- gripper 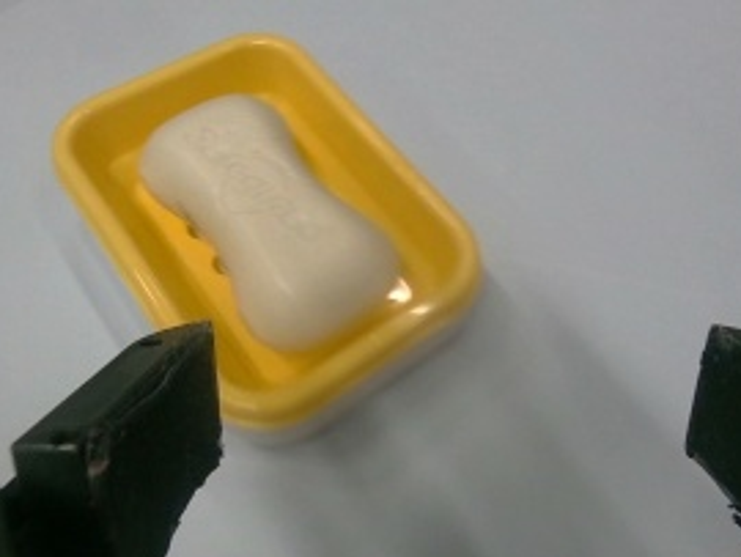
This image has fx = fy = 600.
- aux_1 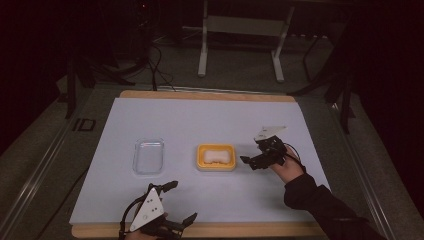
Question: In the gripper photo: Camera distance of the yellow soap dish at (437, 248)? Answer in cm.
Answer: approx. 19.0cm

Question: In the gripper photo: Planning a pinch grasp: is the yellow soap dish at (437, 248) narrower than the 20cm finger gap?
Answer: yep

